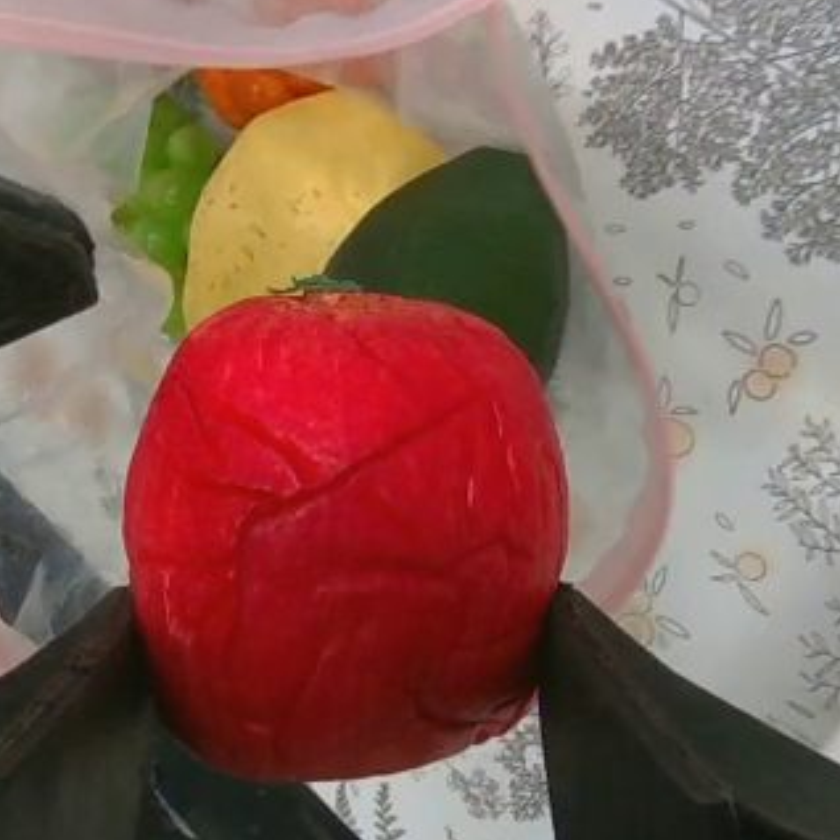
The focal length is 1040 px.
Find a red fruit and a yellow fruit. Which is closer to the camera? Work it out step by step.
Red fruit: at (344, 492), depth ≈ 11.9 cm
Yellow fruit: at (310, 167), depth ≈ 28.1 cm
Comparison: 11.9 < 28.1
Answer: red fruit
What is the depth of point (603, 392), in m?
0.311
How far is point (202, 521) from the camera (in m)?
0.122
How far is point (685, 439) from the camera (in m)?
0.302
